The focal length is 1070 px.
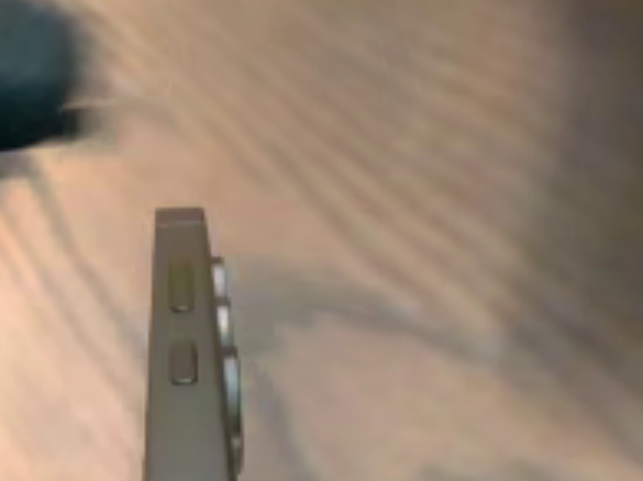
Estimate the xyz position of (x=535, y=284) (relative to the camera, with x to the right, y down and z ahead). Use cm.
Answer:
(4.3, 0.9, 23.1)

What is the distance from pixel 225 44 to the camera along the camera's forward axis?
0.32m

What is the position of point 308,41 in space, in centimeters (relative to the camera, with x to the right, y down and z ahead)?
(-0.4, -5.4, 29.2)

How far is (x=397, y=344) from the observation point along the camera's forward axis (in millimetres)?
258

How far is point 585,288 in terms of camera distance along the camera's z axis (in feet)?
0.73

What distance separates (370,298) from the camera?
0.27 m

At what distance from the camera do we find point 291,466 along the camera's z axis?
281 mm

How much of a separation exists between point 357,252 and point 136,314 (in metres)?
0.10

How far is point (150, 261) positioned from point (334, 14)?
0.10 m

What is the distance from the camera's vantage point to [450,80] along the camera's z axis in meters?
0.25

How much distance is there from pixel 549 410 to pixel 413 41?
94mm

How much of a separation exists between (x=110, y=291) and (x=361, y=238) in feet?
0.39

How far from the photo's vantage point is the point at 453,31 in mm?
255

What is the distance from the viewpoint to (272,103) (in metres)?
0.30

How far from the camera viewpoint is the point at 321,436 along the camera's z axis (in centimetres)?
27.4

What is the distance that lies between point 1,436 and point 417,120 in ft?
0.77

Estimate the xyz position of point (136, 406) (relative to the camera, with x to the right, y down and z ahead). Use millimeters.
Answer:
(-59, 53, 337)
